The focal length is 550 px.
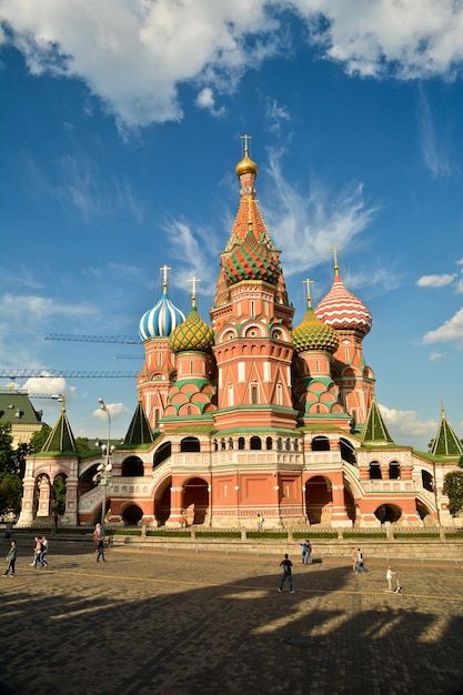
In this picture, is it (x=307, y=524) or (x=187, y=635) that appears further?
(x=307, y=524)

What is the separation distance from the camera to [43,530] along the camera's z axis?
124 ft

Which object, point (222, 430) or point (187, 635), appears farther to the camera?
point (222, 430)

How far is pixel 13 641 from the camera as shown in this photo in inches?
450

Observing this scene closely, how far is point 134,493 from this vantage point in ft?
135

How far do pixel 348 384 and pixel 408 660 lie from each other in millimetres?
42685

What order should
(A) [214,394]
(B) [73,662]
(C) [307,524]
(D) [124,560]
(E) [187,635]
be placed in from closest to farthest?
(B) [73,662]
(E) [187,635]
(D) [124,560]
(C) [307,524]
(A) [214,394]

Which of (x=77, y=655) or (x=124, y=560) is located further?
(x=124, y=560)

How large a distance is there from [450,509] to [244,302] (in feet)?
66.2

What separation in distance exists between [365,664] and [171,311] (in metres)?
50.4

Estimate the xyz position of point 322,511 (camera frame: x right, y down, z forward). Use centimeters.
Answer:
(693, 1247, 4206)

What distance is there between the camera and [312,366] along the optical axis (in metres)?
46.7

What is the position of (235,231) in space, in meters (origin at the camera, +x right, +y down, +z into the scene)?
(0.42, -11.03, 52.50)

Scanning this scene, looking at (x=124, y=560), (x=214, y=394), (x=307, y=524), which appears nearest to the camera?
(x=124, y=560)

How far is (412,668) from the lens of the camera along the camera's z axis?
32.7ft

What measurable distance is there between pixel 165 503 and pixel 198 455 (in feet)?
23.0

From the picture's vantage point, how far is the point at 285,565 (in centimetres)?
1716

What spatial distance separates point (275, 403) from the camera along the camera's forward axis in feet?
134

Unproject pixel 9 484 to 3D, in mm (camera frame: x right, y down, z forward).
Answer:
(-19209, 11862, 47781)

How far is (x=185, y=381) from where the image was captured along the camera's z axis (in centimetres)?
4628

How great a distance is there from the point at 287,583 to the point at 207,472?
2181 centimetres

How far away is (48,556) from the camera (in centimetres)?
2709

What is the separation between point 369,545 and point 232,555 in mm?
7042
